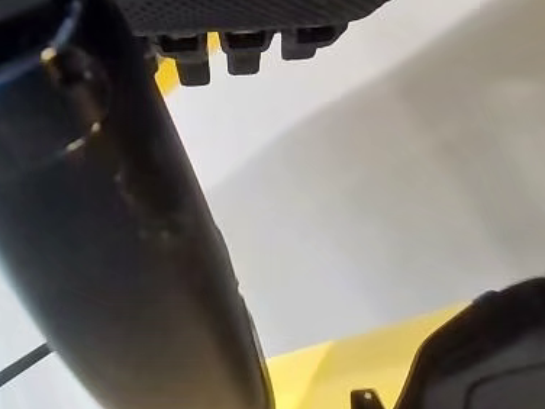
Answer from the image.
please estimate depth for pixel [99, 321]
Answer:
6.9 centimetres
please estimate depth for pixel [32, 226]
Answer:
5.7 centimetres
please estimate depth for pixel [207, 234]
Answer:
7.6 centimetres
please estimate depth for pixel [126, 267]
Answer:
6.6 centimetres
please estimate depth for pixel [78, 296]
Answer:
6.5 centimetres
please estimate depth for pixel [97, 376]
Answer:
7.6 centimetres
